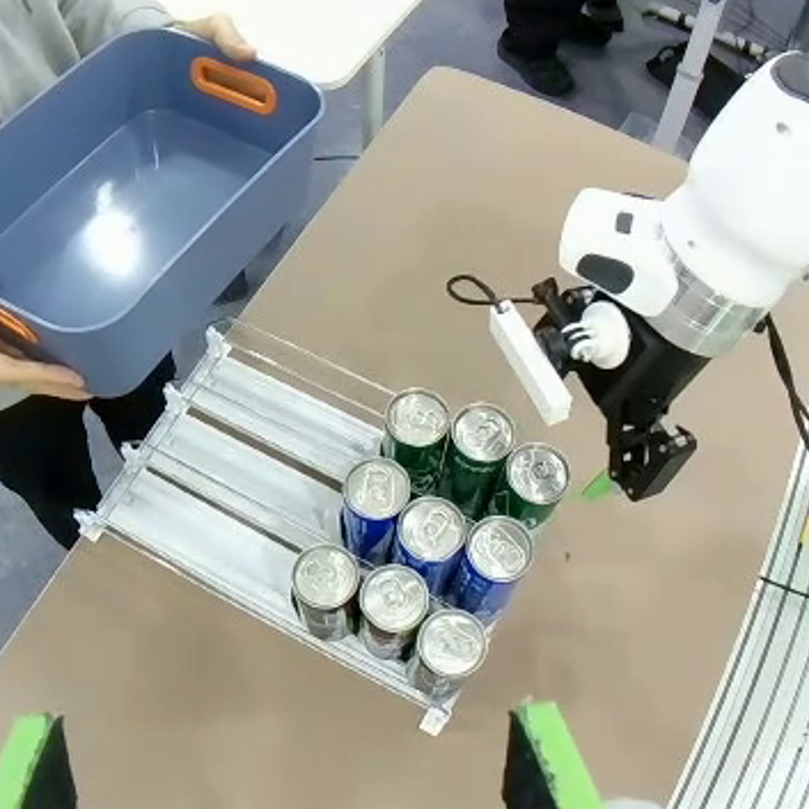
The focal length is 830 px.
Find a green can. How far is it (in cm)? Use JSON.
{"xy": [482, 432], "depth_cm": 63.5}
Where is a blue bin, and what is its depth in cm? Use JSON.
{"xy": [145, 175], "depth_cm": 65.2}
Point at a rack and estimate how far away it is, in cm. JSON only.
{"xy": [228, 489], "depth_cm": 77.7}
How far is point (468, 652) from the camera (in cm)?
58.4
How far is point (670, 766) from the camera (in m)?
0.649
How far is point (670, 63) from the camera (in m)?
2.226
